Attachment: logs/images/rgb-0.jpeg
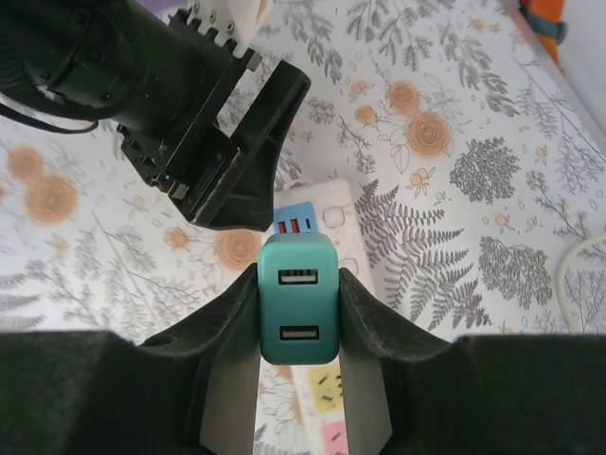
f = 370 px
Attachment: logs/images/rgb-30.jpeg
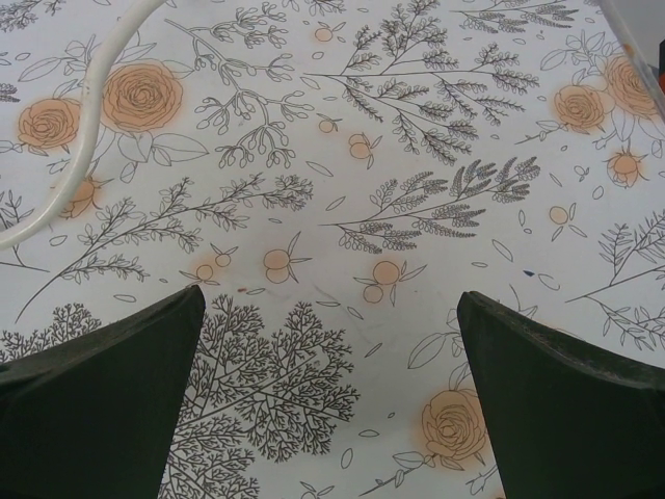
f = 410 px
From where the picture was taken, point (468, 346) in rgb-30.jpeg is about 0.14 m away.
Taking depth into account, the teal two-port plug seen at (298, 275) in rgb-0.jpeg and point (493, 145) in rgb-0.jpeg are 0.29 m apart.
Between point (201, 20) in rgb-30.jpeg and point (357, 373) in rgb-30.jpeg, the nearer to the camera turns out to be point (357, 373) in rgb-30.jpeg.
